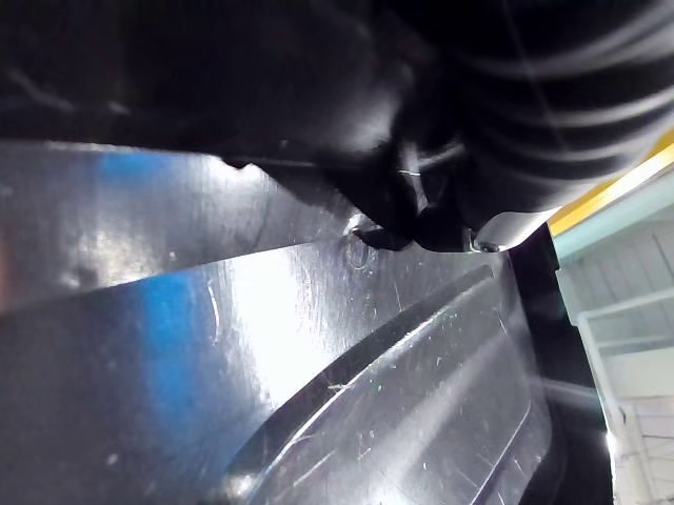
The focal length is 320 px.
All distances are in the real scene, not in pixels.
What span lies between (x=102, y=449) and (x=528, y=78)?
22.1 cm

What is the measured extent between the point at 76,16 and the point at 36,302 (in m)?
0.104

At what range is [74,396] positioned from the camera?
12.2cm

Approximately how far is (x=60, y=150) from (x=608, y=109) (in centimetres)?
22.5

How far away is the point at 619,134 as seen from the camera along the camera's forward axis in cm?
13.1

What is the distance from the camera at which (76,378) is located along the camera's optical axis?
123mm

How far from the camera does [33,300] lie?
0.395 ft

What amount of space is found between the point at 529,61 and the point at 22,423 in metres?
0.227

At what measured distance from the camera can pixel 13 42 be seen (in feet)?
0.336

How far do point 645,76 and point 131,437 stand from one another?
0.235 meters

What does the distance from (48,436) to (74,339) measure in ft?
0.115

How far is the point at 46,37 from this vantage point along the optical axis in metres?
0.106

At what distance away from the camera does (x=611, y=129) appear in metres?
0.131

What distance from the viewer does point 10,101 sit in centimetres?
11.6

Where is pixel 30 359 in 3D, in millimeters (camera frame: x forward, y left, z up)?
(117, 116, -36)

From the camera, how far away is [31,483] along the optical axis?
4.36 inches

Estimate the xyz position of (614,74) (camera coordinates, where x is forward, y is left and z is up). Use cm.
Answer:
(11.2, -9.5, 6.6)

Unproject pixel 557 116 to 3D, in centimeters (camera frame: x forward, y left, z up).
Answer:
(13.2, -8.8, 6.0)
